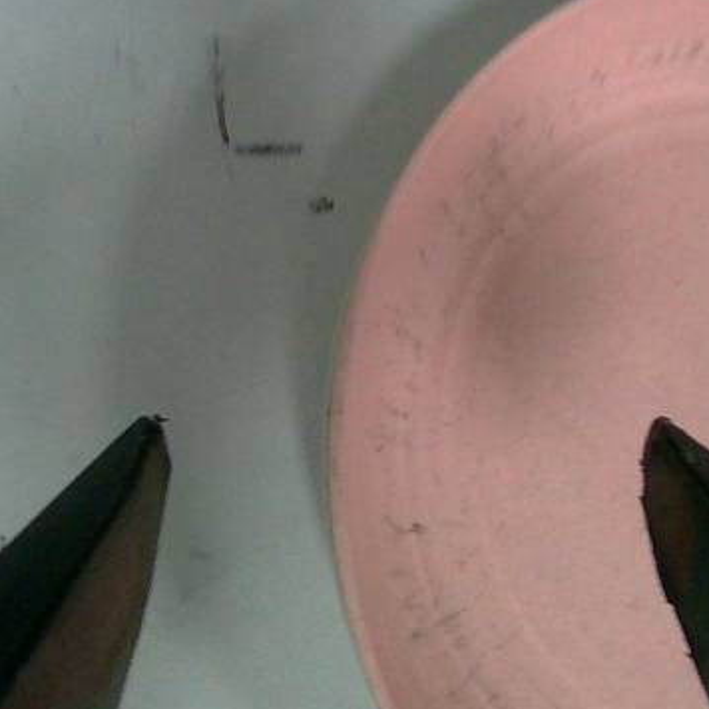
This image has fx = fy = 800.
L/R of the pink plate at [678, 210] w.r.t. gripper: right
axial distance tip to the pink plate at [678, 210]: 100 mm
